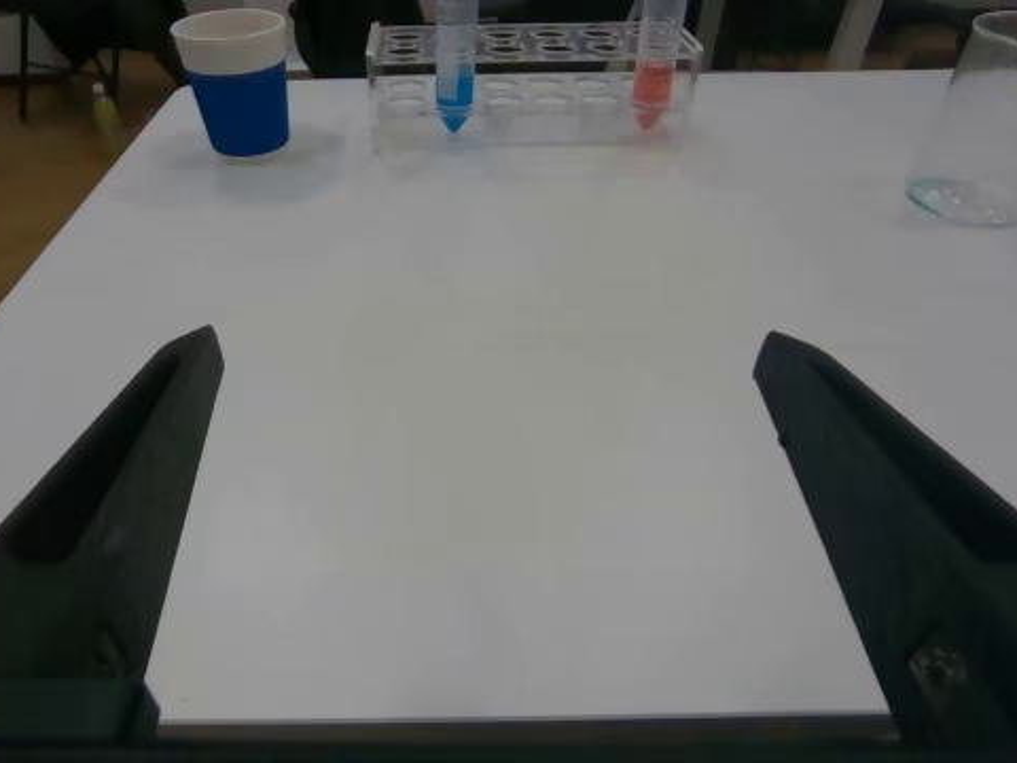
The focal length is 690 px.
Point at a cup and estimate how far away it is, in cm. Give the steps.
Location: (227, 41)
Edge pixels: (191, 84), (284, 80)
Size in the image = sqrt((284 - 191)**2 + (84 - 80)**2) = 93 px
True size ~ 6.3 cm
Distance from the camera = focal length * true size / size in the image = 690 * 6.3 / 93 = 46.7 cm
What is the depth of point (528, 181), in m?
0.479
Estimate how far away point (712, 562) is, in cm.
25.3
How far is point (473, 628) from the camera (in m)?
0.236
